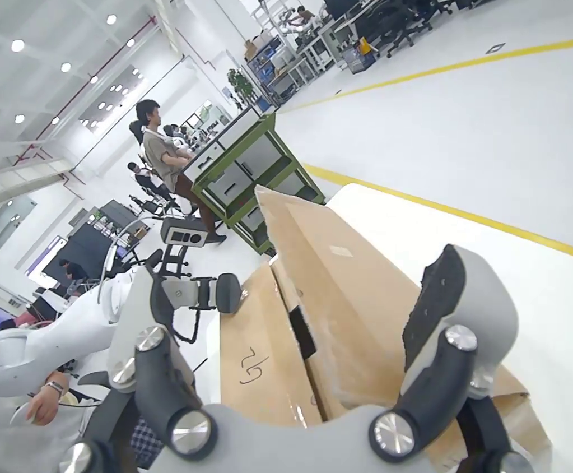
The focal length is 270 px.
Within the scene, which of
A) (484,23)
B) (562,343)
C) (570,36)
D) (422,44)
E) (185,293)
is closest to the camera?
(562,343)

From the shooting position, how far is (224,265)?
2495mm

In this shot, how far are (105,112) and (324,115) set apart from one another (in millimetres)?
4837

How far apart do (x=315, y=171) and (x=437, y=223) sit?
225.1 centimetres

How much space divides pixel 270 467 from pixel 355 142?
105.18 inches

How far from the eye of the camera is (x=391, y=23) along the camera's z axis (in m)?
3.597

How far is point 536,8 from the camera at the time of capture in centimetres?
198.8

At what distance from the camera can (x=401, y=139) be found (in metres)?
1.988

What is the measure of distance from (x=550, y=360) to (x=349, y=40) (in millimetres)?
5039

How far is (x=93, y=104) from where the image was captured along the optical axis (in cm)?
566.7

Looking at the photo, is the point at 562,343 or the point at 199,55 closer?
the point at 562,343

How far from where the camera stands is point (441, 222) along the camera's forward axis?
0.442m

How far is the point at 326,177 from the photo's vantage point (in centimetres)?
236.5

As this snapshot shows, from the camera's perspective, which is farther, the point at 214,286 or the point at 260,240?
the point at 260,240

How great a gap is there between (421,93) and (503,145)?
51.18 inches

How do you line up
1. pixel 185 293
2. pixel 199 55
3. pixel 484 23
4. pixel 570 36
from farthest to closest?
pixel 199 55 → pixel 484 23 → pixel 570 36 → pixel 185 293

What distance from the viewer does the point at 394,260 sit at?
0.460 m

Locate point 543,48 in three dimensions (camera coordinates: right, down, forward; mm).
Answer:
(1699, -1265, 1575)

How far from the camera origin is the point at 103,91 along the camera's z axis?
560.1cm

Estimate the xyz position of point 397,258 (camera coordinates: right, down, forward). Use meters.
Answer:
(0.192, 0.039, 0.458)

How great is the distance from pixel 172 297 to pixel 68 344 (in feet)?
0.942

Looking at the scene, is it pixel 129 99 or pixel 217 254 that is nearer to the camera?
pixel 217 254

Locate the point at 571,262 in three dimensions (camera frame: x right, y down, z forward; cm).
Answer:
(32.4, 2.8, 26.7)
